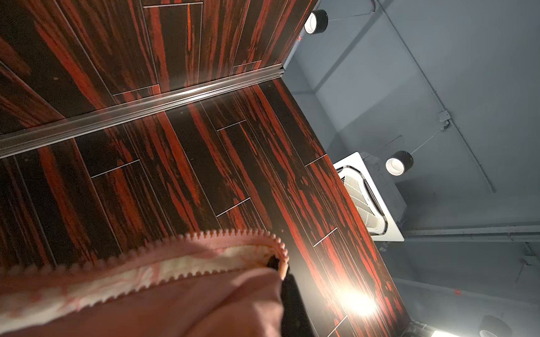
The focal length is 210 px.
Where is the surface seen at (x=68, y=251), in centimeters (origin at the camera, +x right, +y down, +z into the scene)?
(-45.0, 17.3, 48.8)

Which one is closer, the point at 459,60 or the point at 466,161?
the point at 459,60

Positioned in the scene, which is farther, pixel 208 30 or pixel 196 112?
pixel 196 112

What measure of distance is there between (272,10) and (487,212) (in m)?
2.360

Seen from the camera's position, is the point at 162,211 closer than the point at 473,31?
Yes

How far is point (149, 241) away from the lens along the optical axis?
53.8 centimetres

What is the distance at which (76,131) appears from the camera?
548 millimetres

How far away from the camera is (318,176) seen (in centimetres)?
74.5

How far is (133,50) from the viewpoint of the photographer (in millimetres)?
450

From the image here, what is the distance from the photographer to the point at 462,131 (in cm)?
195.3

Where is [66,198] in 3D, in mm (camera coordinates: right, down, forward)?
(-476, 66, 512)

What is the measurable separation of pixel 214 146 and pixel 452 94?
2.352 m

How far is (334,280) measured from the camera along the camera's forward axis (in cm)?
67.2

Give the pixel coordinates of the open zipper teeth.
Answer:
(227, 236)

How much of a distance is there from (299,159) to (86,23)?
59.1 cm

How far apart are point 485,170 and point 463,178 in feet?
0.598

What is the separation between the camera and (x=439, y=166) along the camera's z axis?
2220mm

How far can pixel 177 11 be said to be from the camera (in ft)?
1.376
